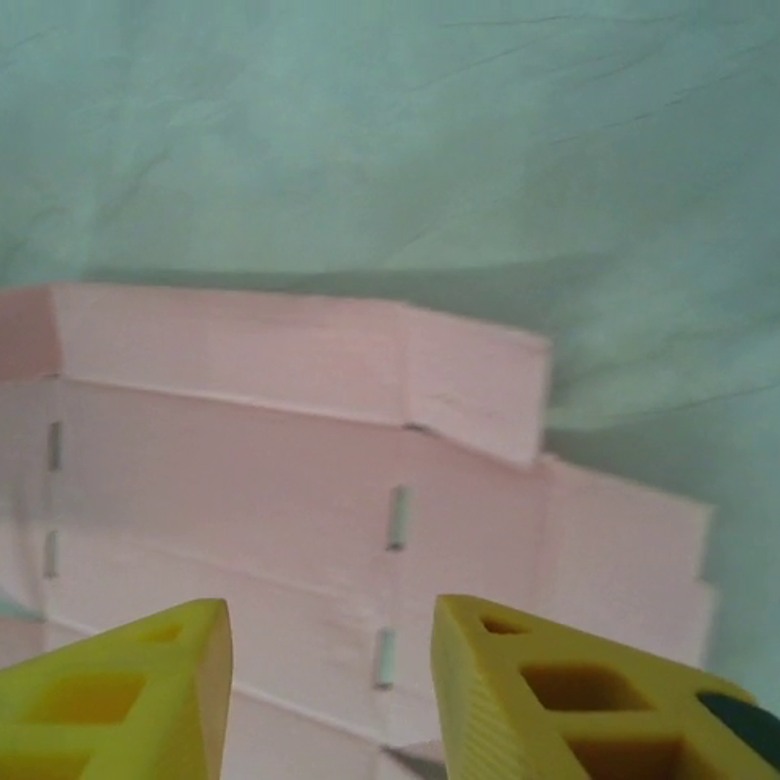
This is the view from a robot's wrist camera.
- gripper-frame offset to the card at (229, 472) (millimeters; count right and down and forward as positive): [-33, 50, 118]
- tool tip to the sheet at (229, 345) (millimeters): 140
